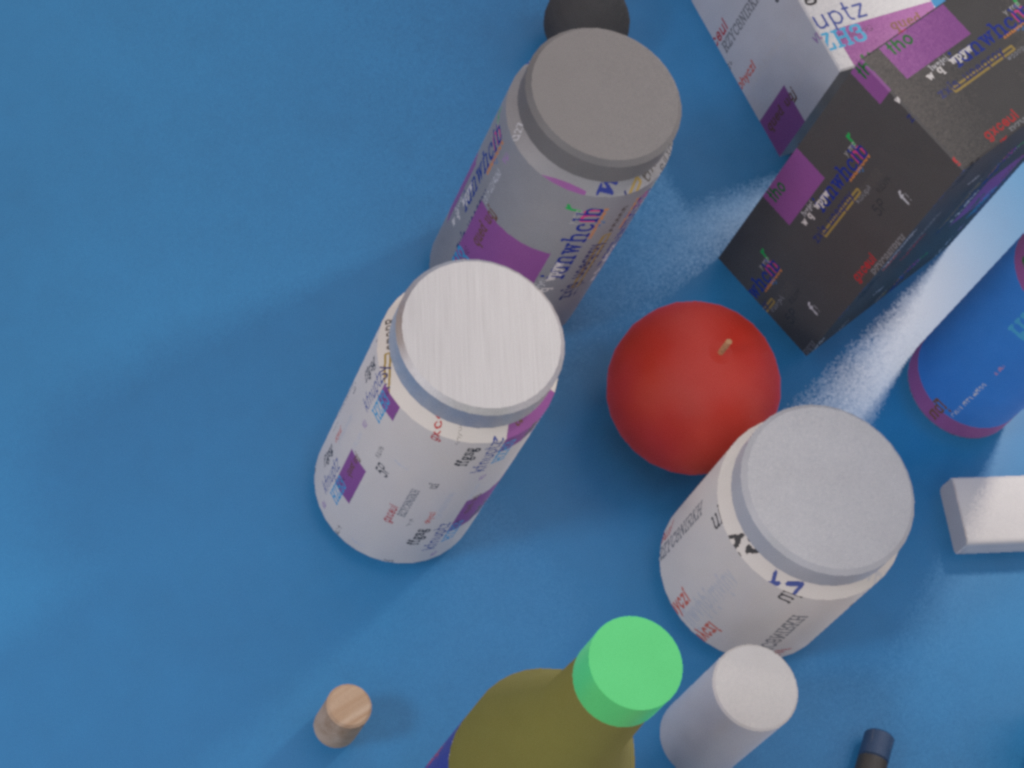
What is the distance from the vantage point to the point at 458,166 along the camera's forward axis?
3.458 feet

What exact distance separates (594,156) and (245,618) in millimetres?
230

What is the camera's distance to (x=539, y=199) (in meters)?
0.92

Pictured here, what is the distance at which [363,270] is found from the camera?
101.8cm

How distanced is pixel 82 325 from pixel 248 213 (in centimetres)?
9.2

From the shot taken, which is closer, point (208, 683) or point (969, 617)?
point (208, 683)

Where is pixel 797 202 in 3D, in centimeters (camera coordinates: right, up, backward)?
(12.2, 7.8, -100.4)

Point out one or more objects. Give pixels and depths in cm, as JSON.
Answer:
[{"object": "box", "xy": [888, 170], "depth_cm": 94.9}]

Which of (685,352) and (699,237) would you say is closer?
(685,352)

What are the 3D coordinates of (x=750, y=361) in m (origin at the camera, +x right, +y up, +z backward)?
(0.098, 0.009, -0.971)

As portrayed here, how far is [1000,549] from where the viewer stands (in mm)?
1036

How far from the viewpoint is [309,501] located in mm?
963

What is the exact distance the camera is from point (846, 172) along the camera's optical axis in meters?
0.97

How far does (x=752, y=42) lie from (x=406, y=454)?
326mm

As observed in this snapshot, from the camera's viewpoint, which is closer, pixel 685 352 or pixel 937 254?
pixel 685 352

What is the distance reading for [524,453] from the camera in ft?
3.28

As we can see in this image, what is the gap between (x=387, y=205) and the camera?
1.03 meters

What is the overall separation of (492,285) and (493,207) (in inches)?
3.45
